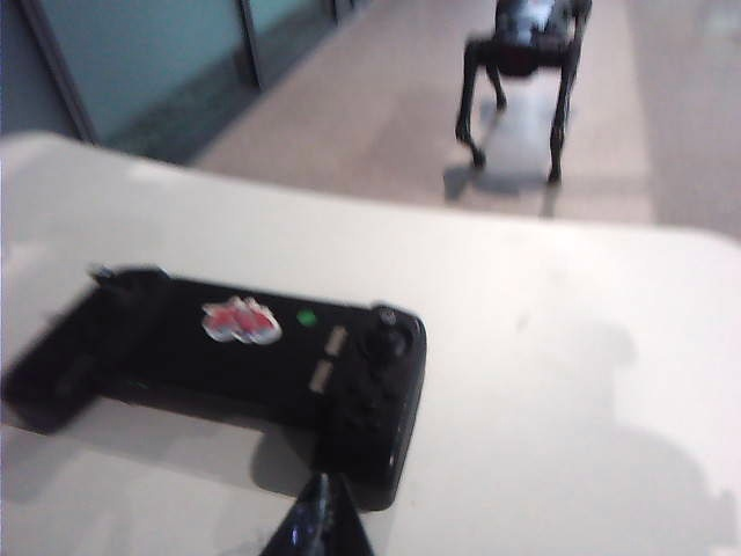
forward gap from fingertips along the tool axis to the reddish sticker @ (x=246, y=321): 7.4 inches
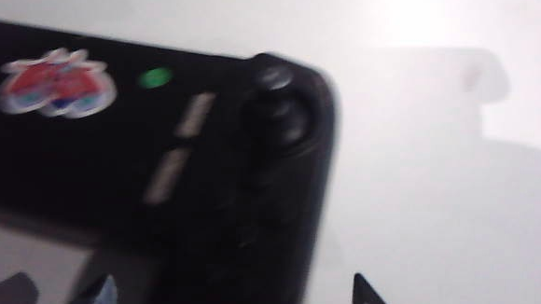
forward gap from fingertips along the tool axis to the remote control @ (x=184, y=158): 2.1 inches
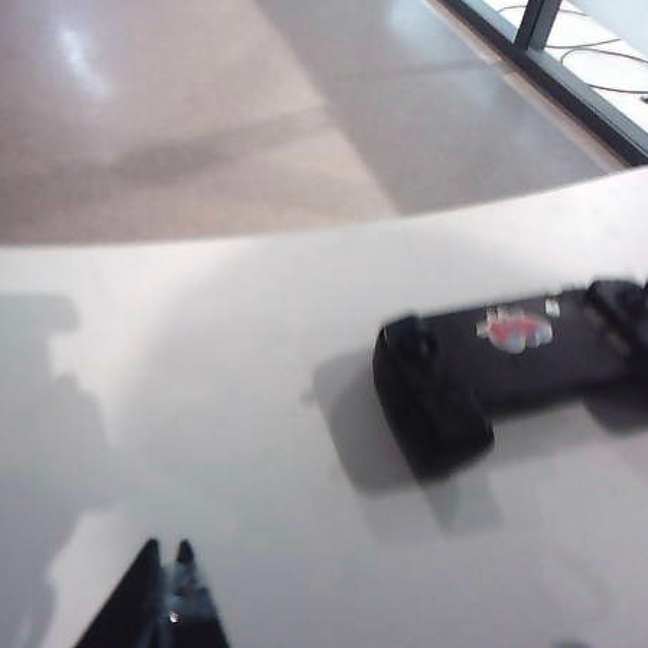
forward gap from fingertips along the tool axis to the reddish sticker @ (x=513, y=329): 12.9 inches
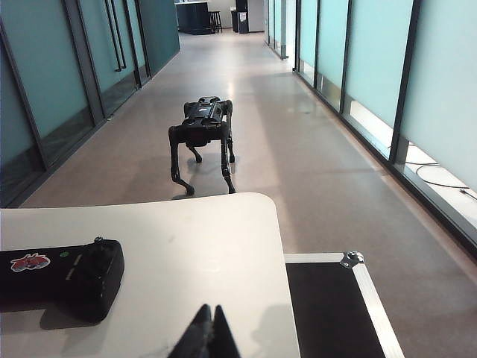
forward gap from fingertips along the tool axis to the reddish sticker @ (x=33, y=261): 9.4 inches
